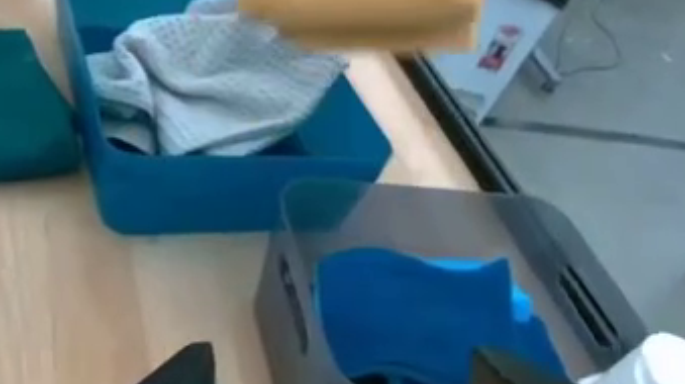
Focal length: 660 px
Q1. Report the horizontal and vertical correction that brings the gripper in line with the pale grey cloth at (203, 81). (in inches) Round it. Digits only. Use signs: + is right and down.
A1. (-3, -1)

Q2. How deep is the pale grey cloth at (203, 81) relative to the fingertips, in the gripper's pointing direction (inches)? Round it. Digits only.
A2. 13

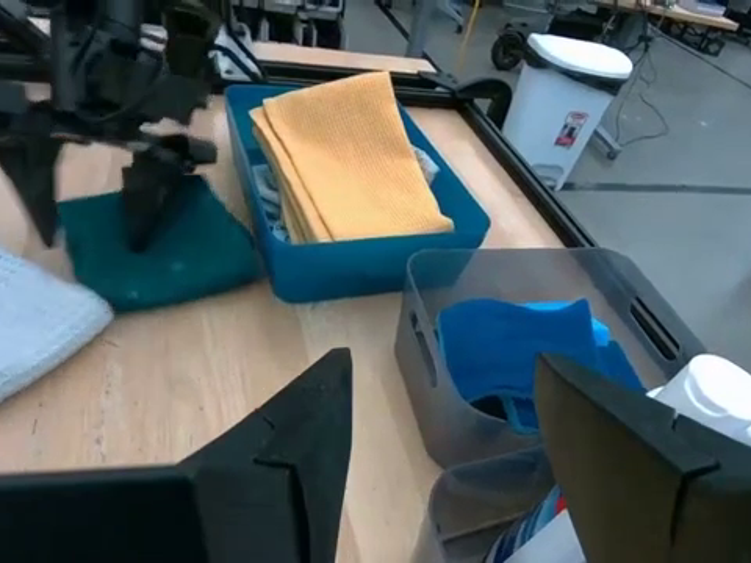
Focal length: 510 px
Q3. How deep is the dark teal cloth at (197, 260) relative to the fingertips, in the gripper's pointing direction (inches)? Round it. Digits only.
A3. 11

